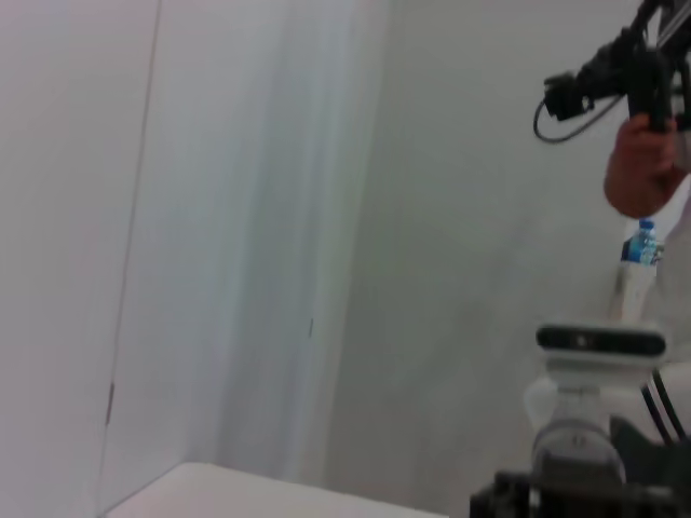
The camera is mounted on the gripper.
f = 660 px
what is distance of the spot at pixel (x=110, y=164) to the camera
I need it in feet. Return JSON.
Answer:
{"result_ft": 2.1}
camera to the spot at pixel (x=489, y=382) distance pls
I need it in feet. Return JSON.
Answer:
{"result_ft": 5.9}
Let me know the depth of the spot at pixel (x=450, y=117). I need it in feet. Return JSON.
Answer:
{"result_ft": 5.9}
